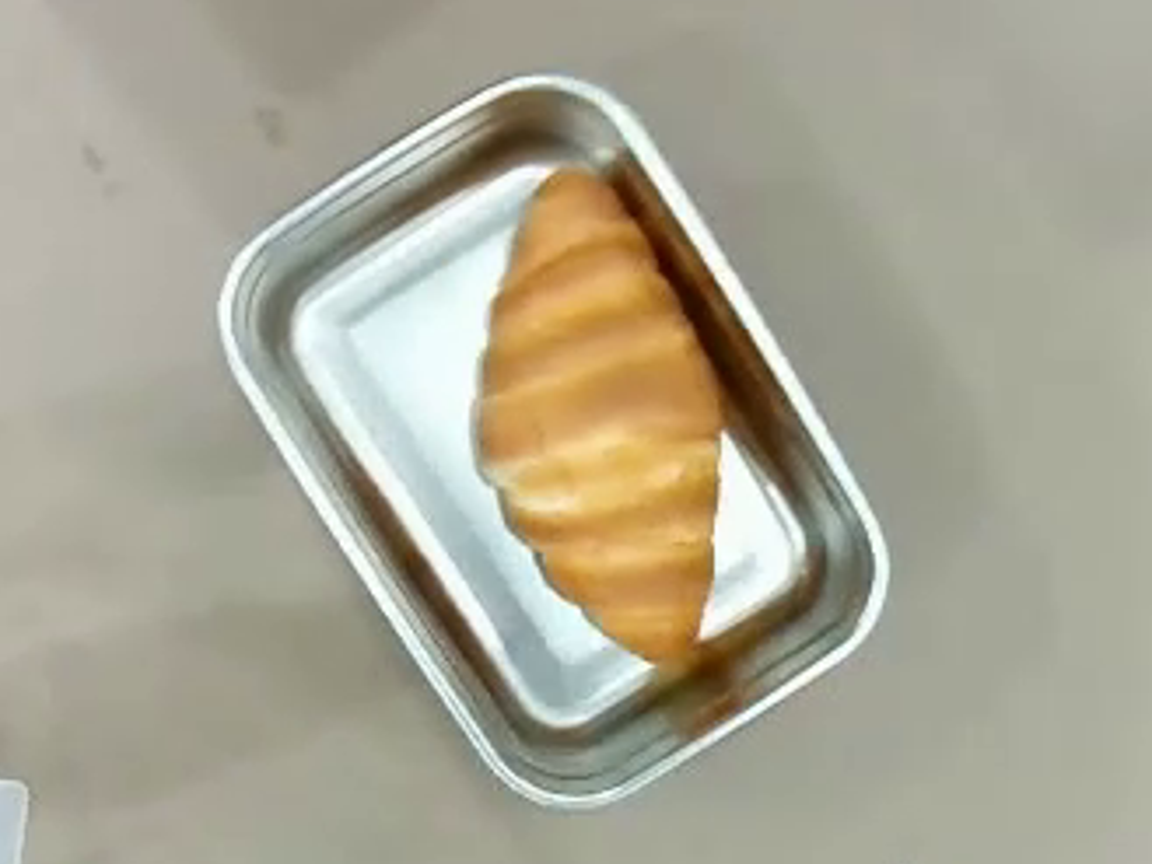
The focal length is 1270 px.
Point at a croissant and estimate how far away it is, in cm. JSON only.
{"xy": [604, 404], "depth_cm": 34.7}
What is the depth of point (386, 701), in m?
0.40
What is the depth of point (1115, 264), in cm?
38.6
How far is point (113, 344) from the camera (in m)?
0.39
